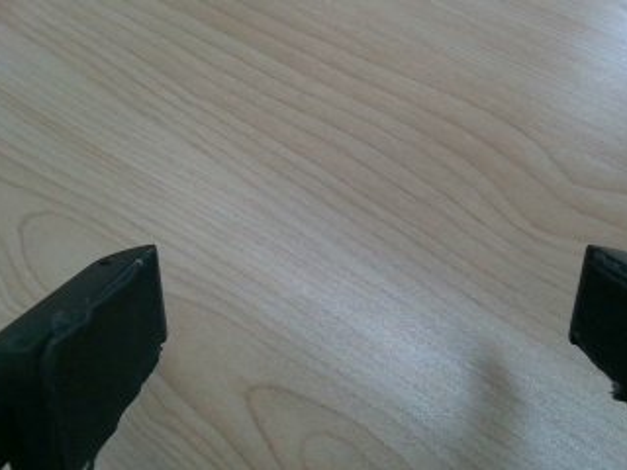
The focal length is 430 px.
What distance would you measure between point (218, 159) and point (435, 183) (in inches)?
3.11

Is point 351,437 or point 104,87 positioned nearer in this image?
point 351,437

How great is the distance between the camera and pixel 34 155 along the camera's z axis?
0.163 metres

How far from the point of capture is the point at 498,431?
0.361ft

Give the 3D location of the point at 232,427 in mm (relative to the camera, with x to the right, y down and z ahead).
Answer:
(-22, 52, 114)

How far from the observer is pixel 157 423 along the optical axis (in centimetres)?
11.6

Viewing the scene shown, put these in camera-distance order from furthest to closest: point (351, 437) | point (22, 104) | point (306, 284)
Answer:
point (22, 104)
point (306, 284)
point (351, 437)

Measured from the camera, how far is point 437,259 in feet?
0.442

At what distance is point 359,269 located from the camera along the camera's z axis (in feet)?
0.440

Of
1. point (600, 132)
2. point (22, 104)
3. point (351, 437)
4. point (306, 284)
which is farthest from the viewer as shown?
point (22, 104)

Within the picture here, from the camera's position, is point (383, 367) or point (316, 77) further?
point (316, 77)

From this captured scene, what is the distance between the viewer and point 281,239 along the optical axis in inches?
5.54

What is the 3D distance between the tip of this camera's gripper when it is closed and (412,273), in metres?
0.028

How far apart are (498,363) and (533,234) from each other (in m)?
0.046

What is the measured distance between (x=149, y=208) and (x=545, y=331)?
13.3 centimetres

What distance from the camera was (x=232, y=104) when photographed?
0.561ft

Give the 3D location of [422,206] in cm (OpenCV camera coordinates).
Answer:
(3.7, -1.0, 14.4)

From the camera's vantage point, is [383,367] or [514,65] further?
[514,65]

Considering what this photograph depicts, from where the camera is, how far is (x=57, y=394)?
5.9cm

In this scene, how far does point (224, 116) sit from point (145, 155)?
3.3 cm

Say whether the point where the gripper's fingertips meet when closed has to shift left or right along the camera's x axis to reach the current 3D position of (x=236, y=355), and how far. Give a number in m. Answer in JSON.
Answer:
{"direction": "left", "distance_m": 0.035}

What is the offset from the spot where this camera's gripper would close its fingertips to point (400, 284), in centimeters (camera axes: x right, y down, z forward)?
(1.4, 0.9, 1.9)

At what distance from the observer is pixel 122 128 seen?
0.550 feet

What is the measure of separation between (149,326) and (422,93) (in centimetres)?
13.7

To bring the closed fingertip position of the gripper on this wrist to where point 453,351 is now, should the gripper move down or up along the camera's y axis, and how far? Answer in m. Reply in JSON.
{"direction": "down", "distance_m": 0.027}

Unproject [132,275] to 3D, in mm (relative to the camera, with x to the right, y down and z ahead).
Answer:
(-32, 7, 77)

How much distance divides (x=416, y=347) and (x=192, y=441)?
0.216ft
